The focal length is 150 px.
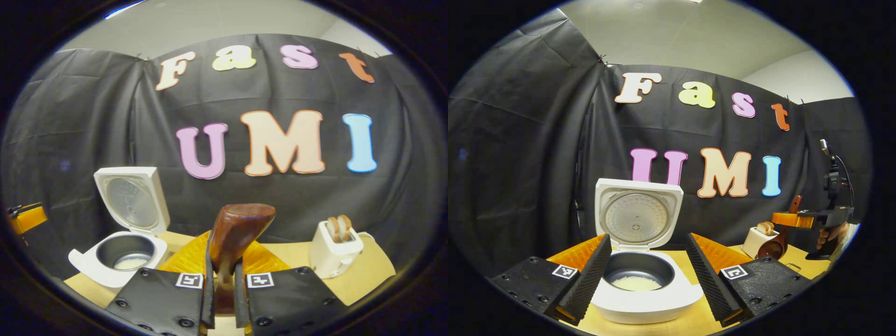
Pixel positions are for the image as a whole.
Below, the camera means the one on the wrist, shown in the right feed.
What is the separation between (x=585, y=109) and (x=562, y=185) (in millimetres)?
493

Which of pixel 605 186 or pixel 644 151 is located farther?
pixel 644 151

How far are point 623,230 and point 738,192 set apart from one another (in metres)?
0.689

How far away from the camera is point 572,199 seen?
0.626 m

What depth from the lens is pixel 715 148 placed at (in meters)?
0.802

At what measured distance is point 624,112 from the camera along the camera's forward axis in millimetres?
809

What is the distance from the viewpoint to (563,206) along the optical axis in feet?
1.820

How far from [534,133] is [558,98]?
23.3 cm

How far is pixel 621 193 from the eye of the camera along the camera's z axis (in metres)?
0.343

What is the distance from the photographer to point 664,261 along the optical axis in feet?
1.131

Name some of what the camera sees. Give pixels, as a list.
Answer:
- rice cooker [641, 285]

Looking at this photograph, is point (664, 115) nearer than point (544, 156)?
No

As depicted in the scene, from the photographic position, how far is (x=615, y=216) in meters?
0.355

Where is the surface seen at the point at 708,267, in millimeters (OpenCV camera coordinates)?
(30, 80, 83)

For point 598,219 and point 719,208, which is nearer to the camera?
point 598,219

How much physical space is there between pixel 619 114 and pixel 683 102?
1.316 ft

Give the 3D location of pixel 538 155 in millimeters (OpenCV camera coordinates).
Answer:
(-505, -60, 395)

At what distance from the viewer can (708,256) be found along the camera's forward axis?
0.328 feet
